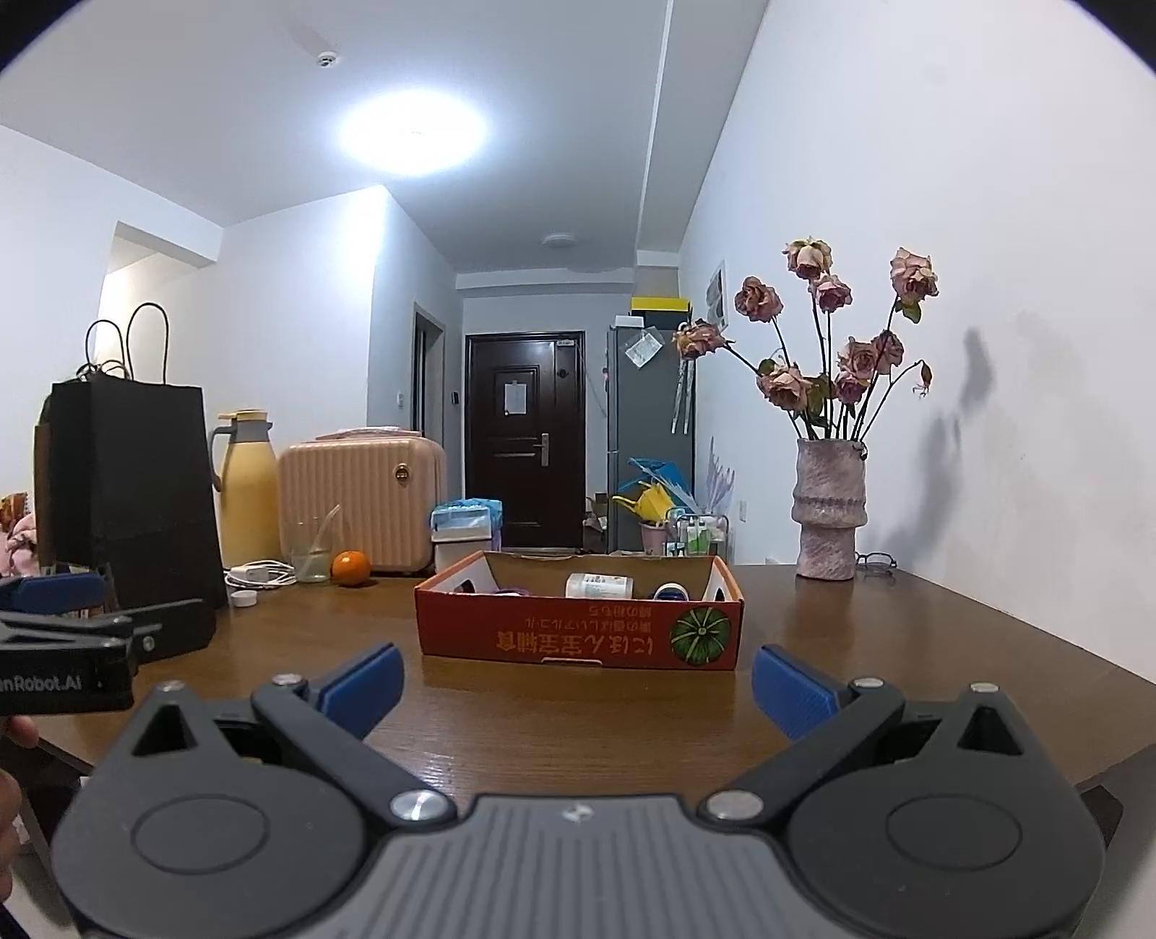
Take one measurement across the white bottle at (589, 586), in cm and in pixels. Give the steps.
Physical size ≈ 8.3 cm
Edge pixels: (566, 585), (632, 588)
Size in the image = √((632 − 566)² + (588 − 585)²) = 66 px
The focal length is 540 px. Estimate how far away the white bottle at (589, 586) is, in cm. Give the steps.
Distance from the camera = focal length × physical size / size in the image = 540 × 8.3 / 66 = 67.9 cm
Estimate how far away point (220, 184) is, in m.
2.29
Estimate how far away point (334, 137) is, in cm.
214.2
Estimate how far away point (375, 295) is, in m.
2.94
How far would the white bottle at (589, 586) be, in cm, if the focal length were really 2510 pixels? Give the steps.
Distance from the camera = focal length × physical size / size in the image = 2510 × 8.3 / 66 = 315.7 cm
